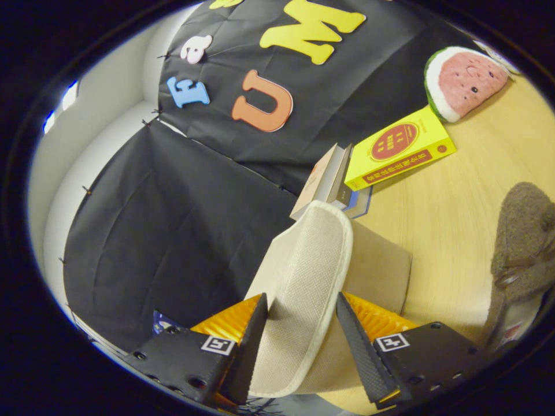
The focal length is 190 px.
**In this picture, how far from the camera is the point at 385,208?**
34.6cm.

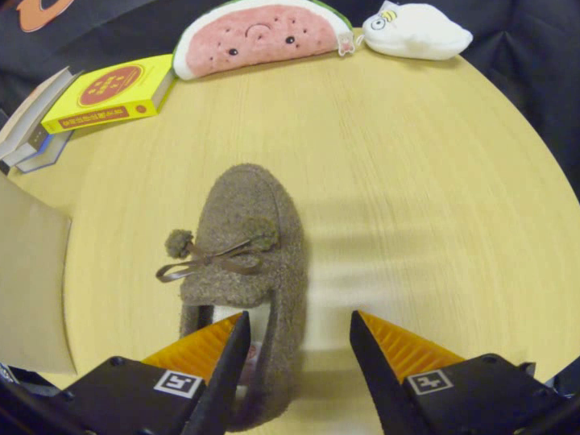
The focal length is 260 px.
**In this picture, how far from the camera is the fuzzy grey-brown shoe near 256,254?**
16.0cm.

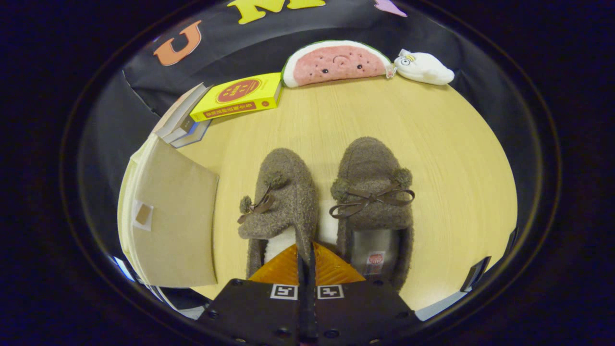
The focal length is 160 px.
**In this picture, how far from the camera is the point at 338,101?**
31.1cm.

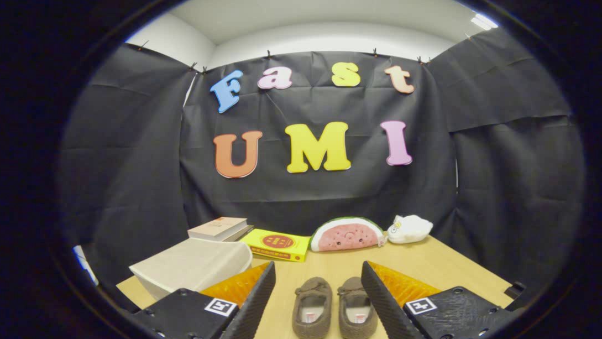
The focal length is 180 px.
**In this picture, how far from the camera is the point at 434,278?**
30.0cm.

